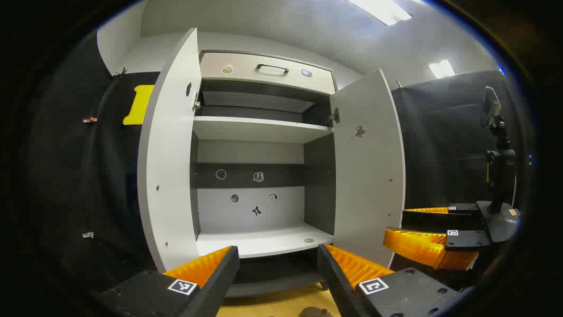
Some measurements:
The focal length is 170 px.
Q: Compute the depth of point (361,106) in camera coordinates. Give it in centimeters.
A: Roughly 42.6cm.
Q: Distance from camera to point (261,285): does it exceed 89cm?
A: No.
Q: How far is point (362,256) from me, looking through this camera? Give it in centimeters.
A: Roughly 36.2cm.
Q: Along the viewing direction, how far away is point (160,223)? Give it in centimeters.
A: Roughly 17.7cm.
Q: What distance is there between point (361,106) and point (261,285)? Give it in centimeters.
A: Roughly 74.5cm.
